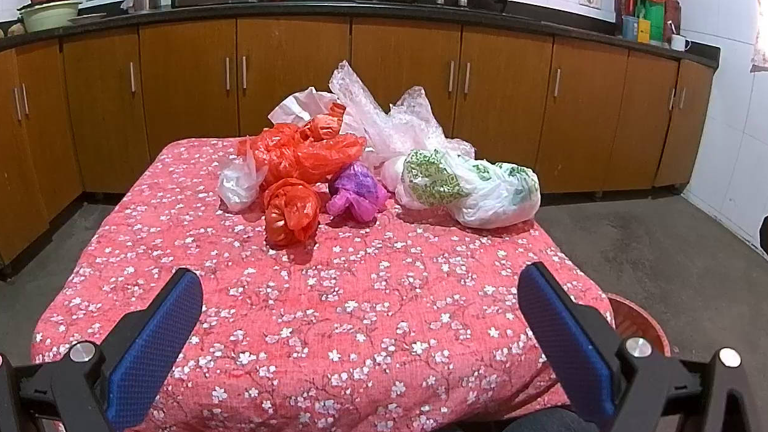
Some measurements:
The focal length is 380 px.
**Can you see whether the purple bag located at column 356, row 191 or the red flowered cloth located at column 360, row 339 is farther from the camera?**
Of the two, the purple bag located at column 356, row 191 and the red flowered cloth located at column 360, row 339, the farther is the purple bag.

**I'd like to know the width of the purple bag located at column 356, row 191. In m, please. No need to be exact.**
Measured across, the purple bag located at column 356, row 191 comes to 0.06 m.

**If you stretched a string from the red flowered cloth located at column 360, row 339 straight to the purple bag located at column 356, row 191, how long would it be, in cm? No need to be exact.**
The purple bag located at column 356, row 191 lies at a distance from the red flowered cloth located at column 360, row 339 of about 18 cm.

